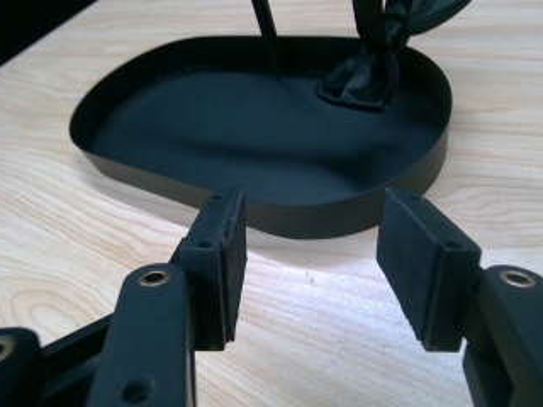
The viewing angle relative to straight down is 43°.
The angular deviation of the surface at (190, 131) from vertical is 89°.
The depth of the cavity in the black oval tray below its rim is 27 millimeters.
